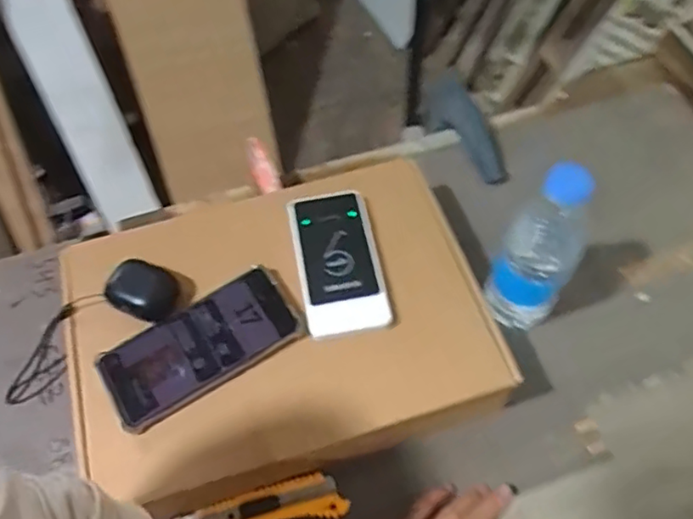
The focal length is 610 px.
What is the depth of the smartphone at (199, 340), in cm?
51.1
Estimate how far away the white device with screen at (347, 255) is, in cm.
55.4
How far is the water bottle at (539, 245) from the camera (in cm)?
54.6
